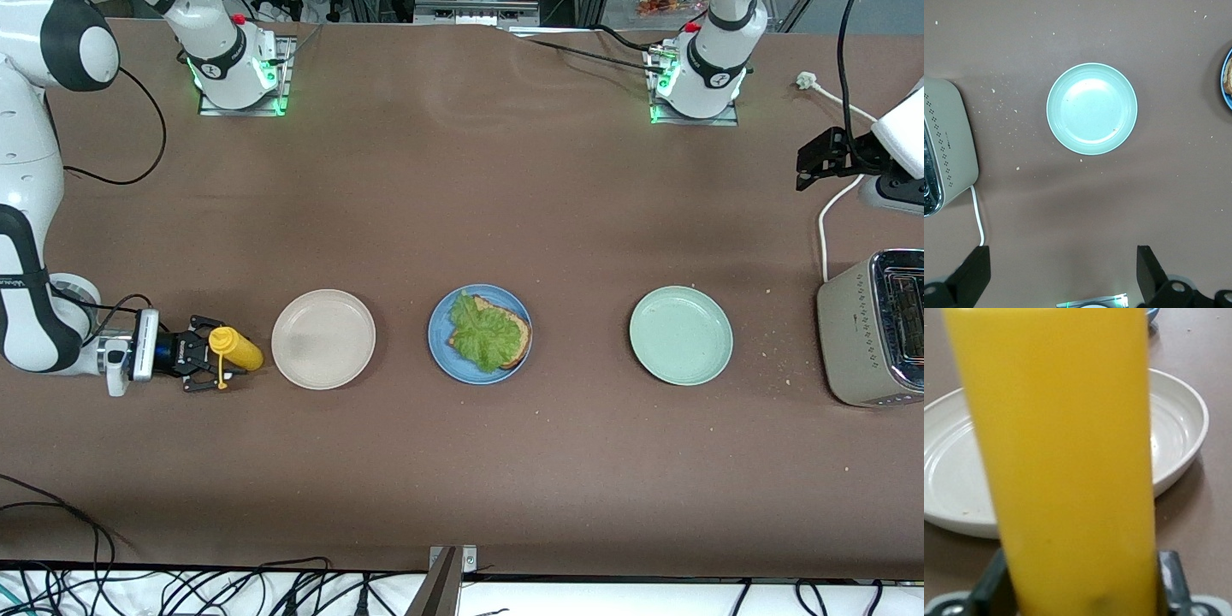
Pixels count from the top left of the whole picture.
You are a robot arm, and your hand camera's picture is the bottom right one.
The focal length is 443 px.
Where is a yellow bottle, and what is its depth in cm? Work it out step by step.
Position in the image: (1055, 433)
Opposite edges: (971, 415), (1149, 407)
Apparent span = √((1149 − 971)² + (415 − 407)²) = 178 px
Actual span ≈ 4.0 cm
Distance = focal length × actual span ÷ apparent span = 443 × 4.0 ÷ 178 = 10.0 cm
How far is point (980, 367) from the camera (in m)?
0.087
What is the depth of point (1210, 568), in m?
0.196
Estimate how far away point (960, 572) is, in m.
0.205
